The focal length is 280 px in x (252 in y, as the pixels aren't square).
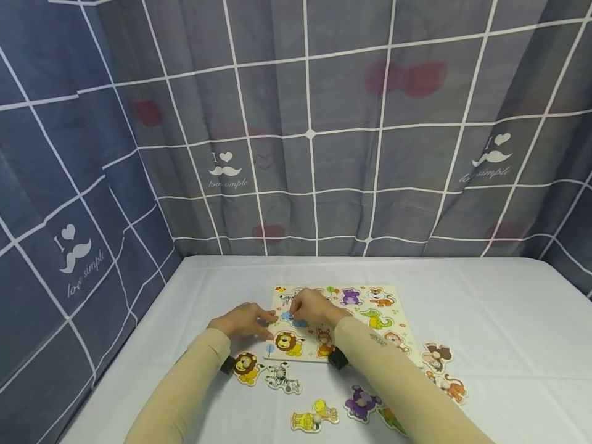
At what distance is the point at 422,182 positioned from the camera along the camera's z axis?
0.711 metres

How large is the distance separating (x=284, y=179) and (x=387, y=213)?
0.281 meters

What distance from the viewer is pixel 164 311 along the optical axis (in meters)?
0.698

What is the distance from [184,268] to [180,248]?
0.085 metres

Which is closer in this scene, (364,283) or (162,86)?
(162,86)

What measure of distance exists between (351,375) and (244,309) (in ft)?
0.785

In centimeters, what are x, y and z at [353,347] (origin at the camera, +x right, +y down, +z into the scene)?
(9.1, 22.4, 47.6)

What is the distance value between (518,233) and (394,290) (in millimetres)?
351

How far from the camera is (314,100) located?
2.047 ft

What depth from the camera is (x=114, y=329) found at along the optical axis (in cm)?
55.4

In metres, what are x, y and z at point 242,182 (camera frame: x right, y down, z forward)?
(-0.141, -0.118, 0.744)

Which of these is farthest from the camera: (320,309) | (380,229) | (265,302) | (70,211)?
(380,229)

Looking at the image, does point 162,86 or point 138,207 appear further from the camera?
point 138,207

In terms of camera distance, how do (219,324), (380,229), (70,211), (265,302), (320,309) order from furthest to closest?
(380,229) > (265,302) > (320,309) > (219,324) > (70,211)

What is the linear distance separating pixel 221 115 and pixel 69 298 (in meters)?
0.514

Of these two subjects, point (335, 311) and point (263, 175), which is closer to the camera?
point (335, 311)

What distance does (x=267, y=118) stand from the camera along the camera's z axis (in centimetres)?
64.3

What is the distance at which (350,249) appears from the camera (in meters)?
0.868

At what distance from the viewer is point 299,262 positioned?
2.841 feet

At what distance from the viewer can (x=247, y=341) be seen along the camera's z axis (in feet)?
2.006

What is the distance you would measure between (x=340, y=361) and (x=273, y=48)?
0.667 meters

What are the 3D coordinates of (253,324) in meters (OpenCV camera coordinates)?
(-0.087, 0.234, 0.578)

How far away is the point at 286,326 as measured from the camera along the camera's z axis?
2.106 feet
